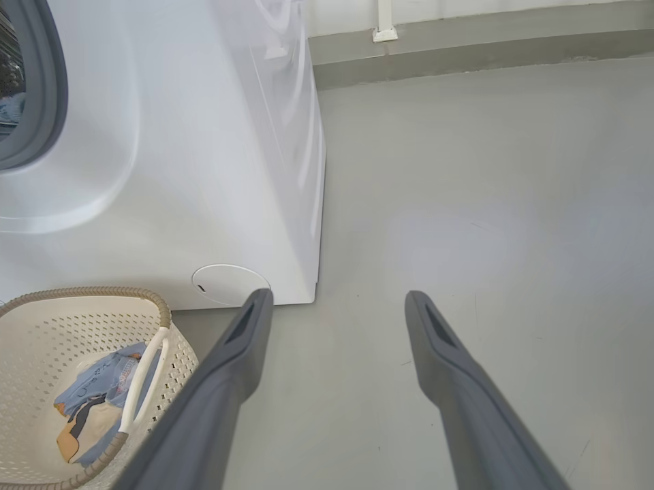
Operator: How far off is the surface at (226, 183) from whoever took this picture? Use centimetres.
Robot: 32.4 centimetres
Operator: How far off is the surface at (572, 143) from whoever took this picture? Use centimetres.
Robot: 65.8 centimetres
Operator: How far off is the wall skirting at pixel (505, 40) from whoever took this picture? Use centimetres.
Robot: 84.6 centimetres
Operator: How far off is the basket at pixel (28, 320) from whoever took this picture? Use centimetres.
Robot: 45.1 centimetres
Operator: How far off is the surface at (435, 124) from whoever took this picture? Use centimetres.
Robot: 77.3 centimetres
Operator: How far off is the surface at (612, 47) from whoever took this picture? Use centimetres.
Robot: 83.7 centimetres
